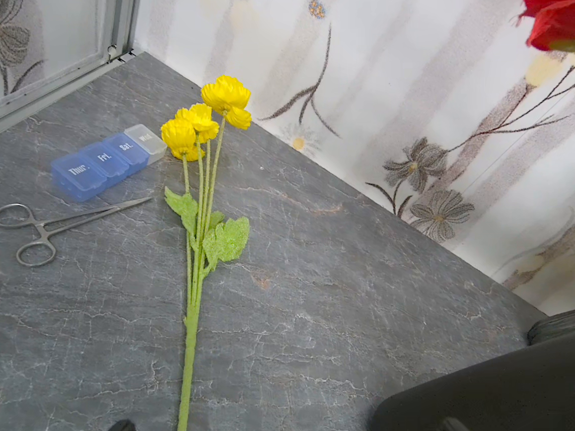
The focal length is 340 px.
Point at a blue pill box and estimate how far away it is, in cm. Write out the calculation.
Position in the image: (112, 158)
Edge pixels: (56, 185), (161, 141)
Size in pixels = √((161 − 56)² + (185 − 141)²) = 114 px
Actual size ≈ 11.4 cm
Distance = focal length × actual size ÷ size in pixels = 340 × 11.4 ÷ 114 = 34.0 cm
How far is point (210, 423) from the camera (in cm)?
25.6
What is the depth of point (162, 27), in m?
0.51
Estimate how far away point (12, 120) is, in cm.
32.4
